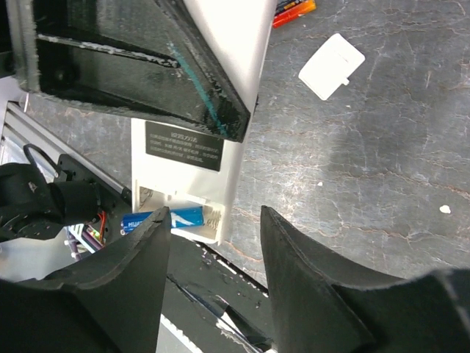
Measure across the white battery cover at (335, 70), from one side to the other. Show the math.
Real span: about 4.2 cm
Edge pixels: (315, 52), (348, 82)
Span in pixels = sqrt((348 - 315)^2 + (82 - 52)^2) = 45 px
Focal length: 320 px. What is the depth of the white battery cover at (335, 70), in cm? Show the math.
Depth = focal length * real span / span in pixels = 320 * 4.2 / 45 = 29.9 cm
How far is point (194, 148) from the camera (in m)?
0.14
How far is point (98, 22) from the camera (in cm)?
11.5
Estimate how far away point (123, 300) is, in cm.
7.5
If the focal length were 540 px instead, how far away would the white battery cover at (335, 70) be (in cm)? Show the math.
Depth = focal length * real span / span in pixels = 540 * 4.2 / 45 = 50.4 cm
